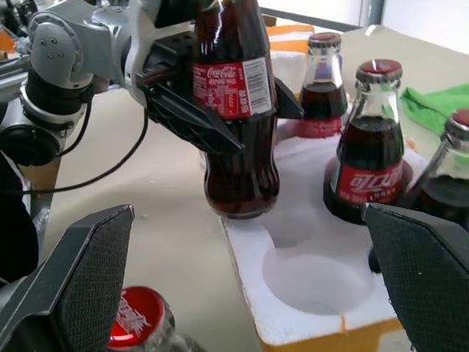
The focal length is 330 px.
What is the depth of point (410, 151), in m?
0.272
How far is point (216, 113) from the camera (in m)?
0.202
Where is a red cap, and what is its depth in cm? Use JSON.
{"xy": [140, 310], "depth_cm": 12.2}
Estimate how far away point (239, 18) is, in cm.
18.3
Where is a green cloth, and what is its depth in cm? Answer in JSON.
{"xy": [430, 109], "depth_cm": 47.0}
